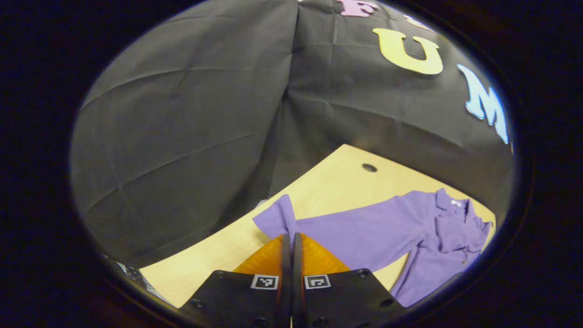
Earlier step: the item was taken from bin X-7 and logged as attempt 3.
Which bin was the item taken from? The item was taken from bin X-7.
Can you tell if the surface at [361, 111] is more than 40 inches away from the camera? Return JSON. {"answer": false}
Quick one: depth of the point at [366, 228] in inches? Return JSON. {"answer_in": 9.3}
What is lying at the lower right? A purple collared garment
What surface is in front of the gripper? A light wooden table
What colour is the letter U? Yellow
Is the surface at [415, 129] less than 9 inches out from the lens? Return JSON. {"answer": false}
